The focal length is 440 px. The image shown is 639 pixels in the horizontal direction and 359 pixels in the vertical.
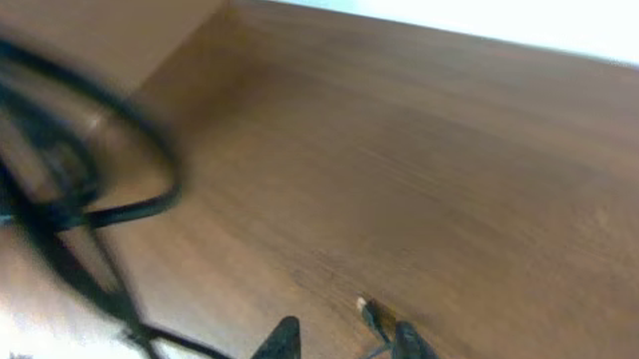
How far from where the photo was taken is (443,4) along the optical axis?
602mm

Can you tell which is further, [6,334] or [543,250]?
[6,334]

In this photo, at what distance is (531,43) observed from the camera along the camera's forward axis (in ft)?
1.810

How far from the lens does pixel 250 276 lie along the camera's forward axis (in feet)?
1.785

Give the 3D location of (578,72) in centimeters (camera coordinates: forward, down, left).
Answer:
(49.6, -12.7, -30.8)

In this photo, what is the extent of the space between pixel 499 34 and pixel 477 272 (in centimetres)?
34.3

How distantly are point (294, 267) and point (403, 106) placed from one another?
0.261 meters

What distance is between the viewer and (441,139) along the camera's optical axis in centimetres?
53.2

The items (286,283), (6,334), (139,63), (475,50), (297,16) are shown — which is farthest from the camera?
(139,63)

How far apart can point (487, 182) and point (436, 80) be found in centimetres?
18.5

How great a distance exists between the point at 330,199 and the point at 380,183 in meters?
0.067

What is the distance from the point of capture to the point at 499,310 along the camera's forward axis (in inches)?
15.41

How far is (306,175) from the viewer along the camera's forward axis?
59.9cm

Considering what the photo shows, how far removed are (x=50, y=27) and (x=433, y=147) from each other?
2.429 feet

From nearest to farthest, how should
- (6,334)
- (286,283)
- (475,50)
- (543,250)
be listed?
(543,250) < (286,283) < (475,50) < (6,334)

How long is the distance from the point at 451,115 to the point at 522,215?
0.557ft

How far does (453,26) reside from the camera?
0.622 m

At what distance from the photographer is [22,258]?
79.2 centimetres

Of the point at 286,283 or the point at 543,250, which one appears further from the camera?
the point at 286,283

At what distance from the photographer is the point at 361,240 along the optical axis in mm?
501

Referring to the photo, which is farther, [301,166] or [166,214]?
[166,214]

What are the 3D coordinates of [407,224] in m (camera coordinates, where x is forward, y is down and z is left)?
(0.486, 0.052, -0.100)

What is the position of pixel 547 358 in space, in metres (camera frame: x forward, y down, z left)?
(0.353, 0.153, -0.194)
